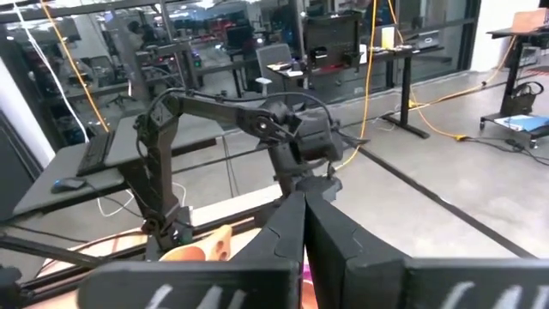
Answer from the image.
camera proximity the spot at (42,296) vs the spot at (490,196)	the spot at (42,296)
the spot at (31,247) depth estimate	0.6 metres
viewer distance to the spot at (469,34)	4.8 metres
